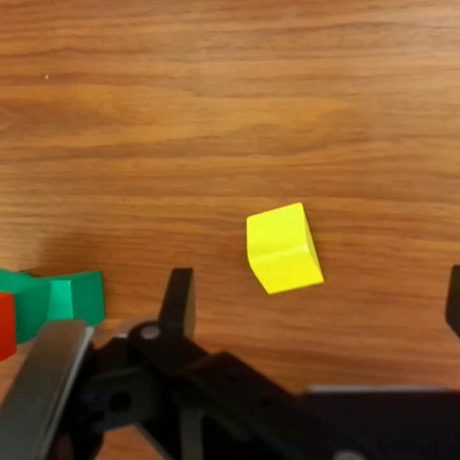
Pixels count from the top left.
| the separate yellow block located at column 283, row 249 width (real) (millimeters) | 31 |
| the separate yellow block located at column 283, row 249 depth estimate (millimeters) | 212 |
